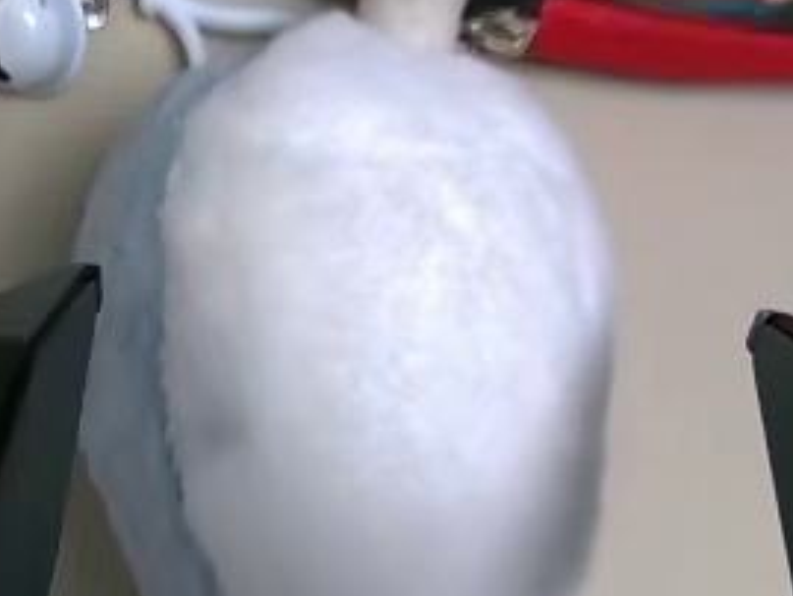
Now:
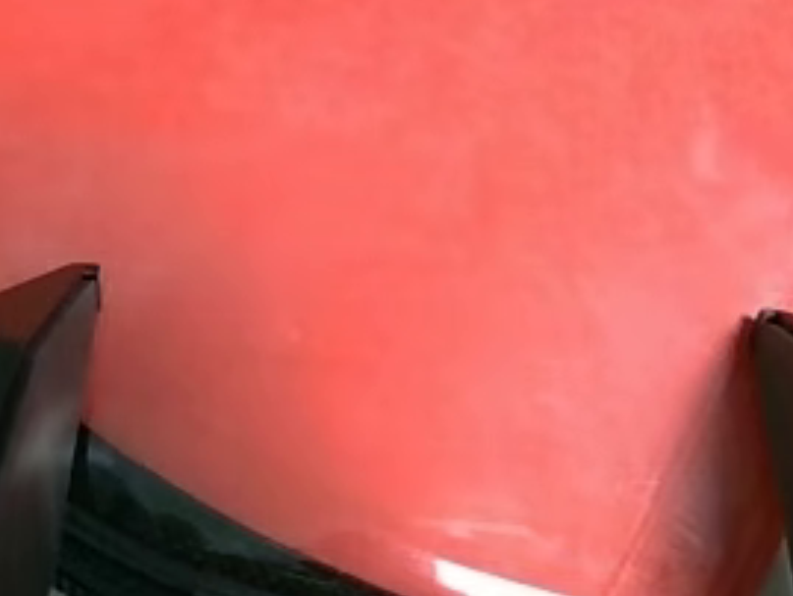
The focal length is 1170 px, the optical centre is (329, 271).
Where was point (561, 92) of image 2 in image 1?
out of view
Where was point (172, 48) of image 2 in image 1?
out of view
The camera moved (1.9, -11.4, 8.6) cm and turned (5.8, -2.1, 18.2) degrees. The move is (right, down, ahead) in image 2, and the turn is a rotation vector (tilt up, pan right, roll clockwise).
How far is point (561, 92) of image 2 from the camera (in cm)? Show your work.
In image 1: out of view, so can't triangulate
Estimated depth: about 14.5 cm
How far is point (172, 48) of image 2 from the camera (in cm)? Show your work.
In image 1: out of view, so can't triangulate
Estimated depth: about 14.4 cm
